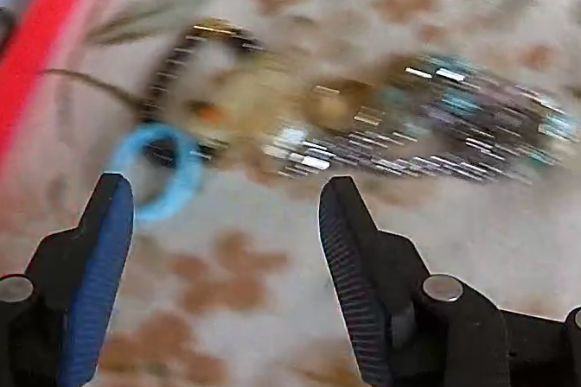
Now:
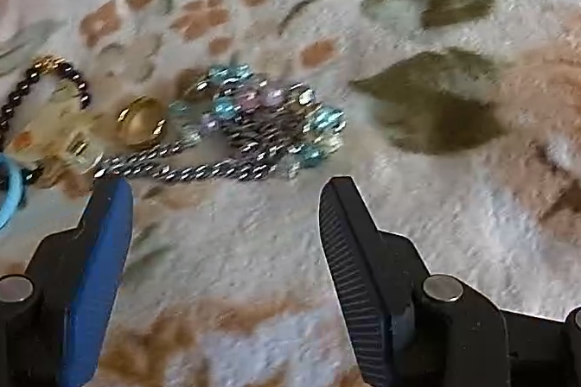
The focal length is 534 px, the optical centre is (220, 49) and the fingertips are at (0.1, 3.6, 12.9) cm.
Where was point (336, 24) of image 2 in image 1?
[550, 28]
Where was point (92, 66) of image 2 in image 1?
[273, 37]
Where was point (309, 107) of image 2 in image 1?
[543, 111]
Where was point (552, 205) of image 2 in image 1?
out of view
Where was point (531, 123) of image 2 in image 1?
out of view
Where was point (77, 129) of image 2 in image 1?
[276, 106]
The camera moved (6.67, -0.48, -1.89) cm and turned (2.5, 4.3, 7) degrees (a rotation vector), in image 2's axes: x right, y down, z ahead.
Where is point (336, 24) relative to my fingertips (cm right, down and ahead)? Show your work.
In image 1: (550, 28)
Lens distortion: too large to triangulate
Depth ≈ 20.5 cm
Right of the camera = (x - centre x) · depth / focal length = (336 - 220) · 20.5 / 534 = 4.5 cm
Down from the camera = (y - centre y) · depth / focal length = (24 - 49) · 20.5 / 534 = -1.0 cm
From the fingertips = (right, down, depth) - fingertips = (4.5, -1.0, 20.5) - (0.1, 3.6, 12.9) = (4.4, -4.6, 7.6) cm
Would closing now pinch that exact spot? no
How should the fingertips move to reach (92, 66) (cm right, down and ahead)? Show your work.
In image 1: (273, 37)
Lens distortion: small
With the camera's turn undone = (273, 37) rotated by (-2.5, -4.3, -7) degrees = (232, 56)
Shift in x = 232 - 92 = 140 px
Pixels from centre = 232 - 220 = 12 px
Depth = (focal length · move right - pixels from centre · move ahead) / shift = (534 · 6.67 - 12 · (-1.89)) / 140 = (3561.78 - (-22.68)) / 140 = 3584.46 / 140 = 25.6 cm
Right of the camera = (x - centre x) · depth / focal length = (92 - 220) · 25.6 / 534 = -6.1 cm
Down from the camera = (y - centre y) · depth / focal length = (66 - 49) · 25.6 / 534 = 0.8 cm
From the fingertips = (right, down, depth) - fingertips = (-6.1, 0.8, 25.6) - (0.1, 3.6, 12.9) = (-6.2, -2.8, 12.7) cm
Would closing now pinch that exact spot? no
